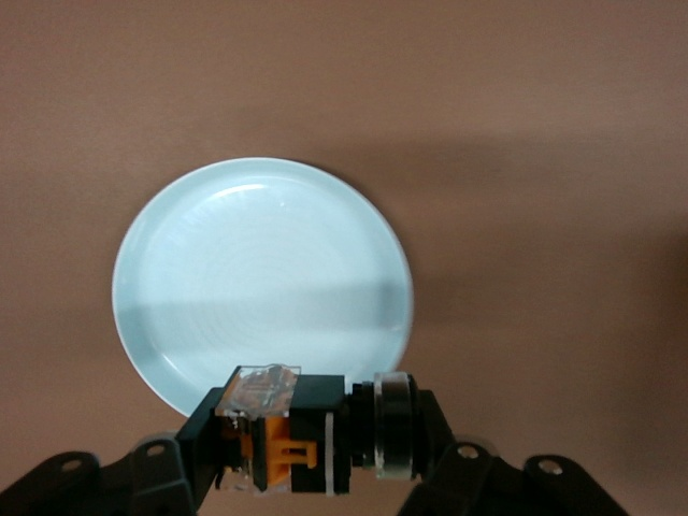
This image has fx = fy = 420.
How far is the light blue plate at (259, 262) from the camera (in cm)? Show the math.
True size ≈ 18.1 cm
Edges: (114, 306), (402, 250)
Size in pixels = √((402 - 114)² + (306 - 250)²) = 293 px
Depth = focal length · true size / size in pixels = 420 · 18.1 / 293 = 25.9 cm
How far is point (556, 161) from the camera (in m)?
0.268
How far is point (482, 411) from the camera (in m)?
0.309
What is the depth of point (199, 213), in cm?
25.5
